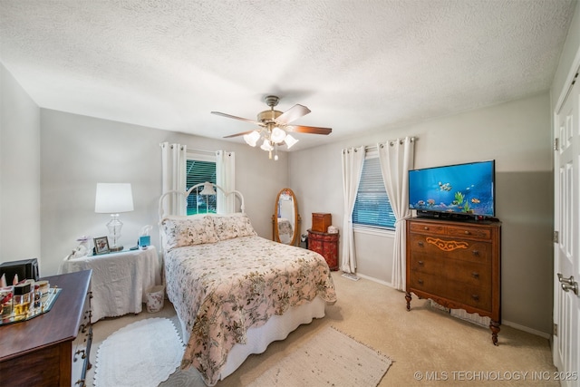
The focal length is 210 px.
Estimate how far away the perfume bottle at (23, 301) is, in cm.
108.9
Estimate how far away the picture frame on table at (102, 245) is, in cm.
257.4
